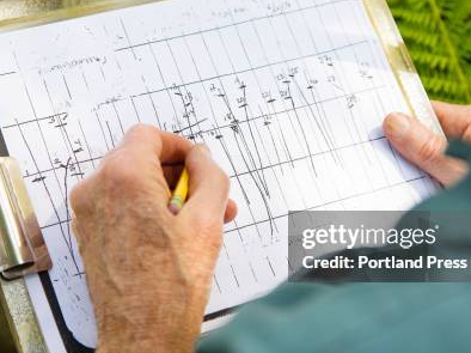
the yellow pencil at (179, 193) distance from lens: 668 millimetres.
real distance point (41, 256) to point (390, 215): 214 millimetres.
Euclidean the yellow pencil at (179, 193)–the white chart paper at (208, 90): 86 millimetres.
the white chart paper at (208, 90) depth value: 726 millimetres.
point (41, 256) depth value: 677 millimetres.
